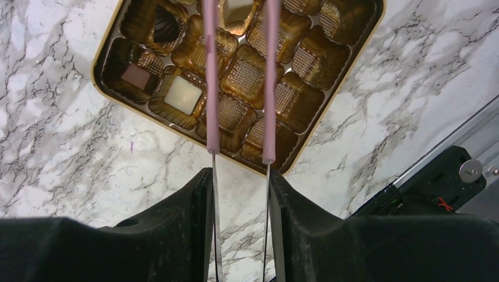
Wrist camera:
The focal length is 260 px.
the tray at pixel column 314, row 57 camera range	0.253 metres
TCP lateral offset to the tray	0.068 metres right
Euclidean distance to the chocolate at pixel column 165, row 22 from fingertips	0.153 metres
